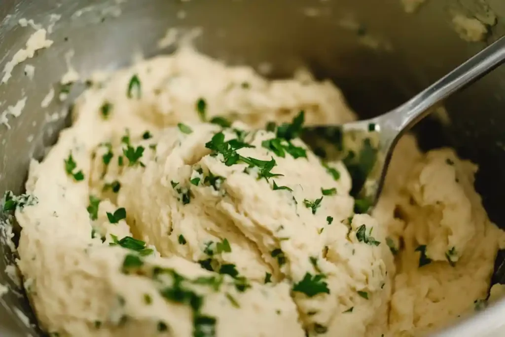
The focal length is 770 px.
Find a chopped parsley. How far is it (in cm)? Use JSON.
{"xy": [132, 245], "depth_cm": 25.5}
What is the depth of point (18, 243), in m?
0.26
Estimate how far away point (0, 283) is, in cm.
24.6
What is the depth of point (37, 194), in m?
0.27
